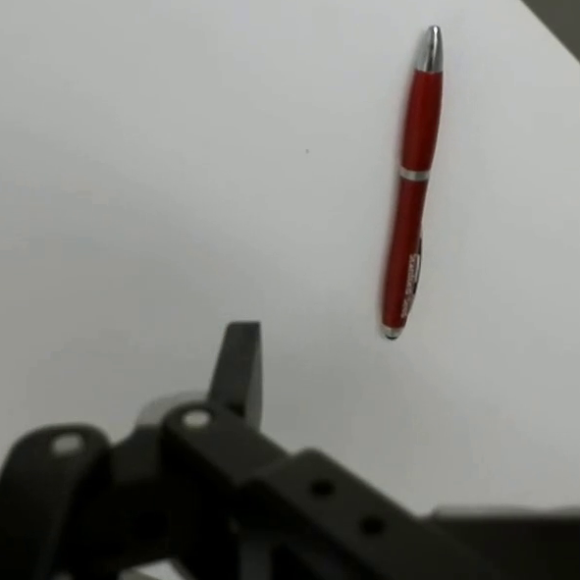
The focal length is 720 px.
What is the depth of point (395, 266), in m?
0.299
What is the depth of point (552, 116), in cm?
28.8
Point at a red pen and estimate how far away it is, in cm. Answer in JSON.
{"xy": [427, 69], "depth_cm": 26.0}
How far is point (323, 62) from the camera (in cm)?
26.0
